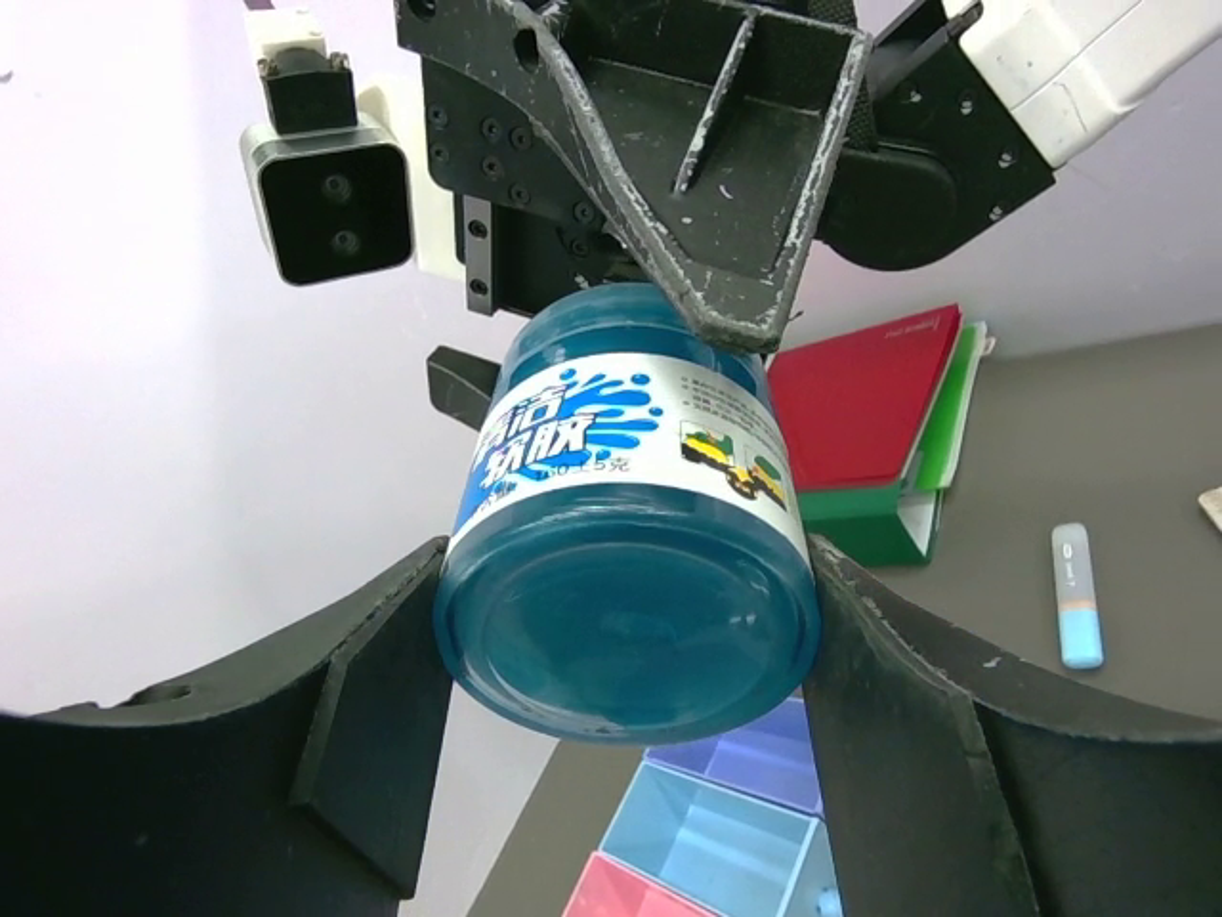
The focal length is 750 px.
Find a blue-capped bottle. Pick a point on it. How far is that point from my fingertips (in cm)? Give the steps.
Where the fingertips would meet: pixel (626, 555), depth: about 14.9 cm
Blue-capped bottle: pixel (625, 593), depth: about 11.2 cm
Forward = object depth - fingertip depth = 11.2 - 14.9 = -3.7 cm
Right of the fingertips: about 0.0 cm
Down from the fingertips: about 0.1 cm
Distance = sqrt(forward^2 + right^2 + down^2) = sqrt((-3.7)^2 + 0.0^2 + 0.1^2) = 3.7 cm
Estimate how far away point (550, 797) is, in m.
0.71
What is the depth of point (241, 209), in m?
0.60
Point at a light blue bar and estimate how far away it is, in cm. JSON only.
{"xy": [1079, 621], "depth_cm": 48.7}
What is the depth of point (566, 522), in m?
0.11
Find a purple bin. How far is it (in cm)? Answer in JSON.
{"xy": [760, 759], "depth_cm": 58.9}
